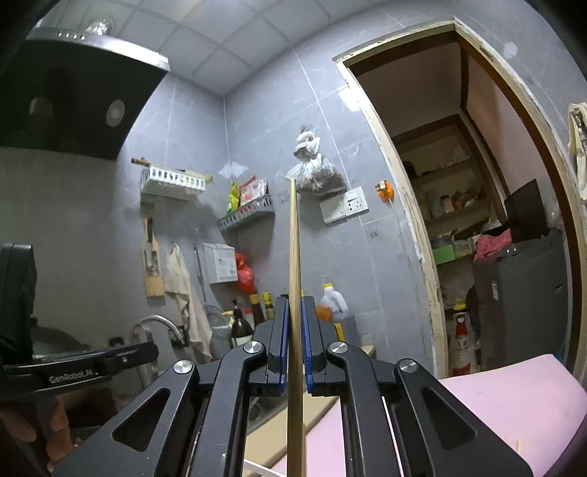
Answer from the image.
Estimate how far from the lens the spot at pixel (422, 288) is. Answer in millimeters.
About 622 millimeters.
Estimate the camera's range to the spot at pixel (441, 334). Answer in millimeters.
About 572 millimeters.
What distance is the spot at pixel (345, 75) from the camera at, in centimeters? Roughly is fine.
About 78 centimeters.
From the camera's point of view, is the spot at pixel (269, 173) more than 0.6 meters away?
Yes.
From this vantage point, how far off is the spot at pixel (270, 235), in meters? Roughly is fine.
About 0.96 meters.
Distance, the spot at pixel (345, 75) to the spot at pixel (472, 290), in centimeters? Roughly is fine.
About 154 centimeters.
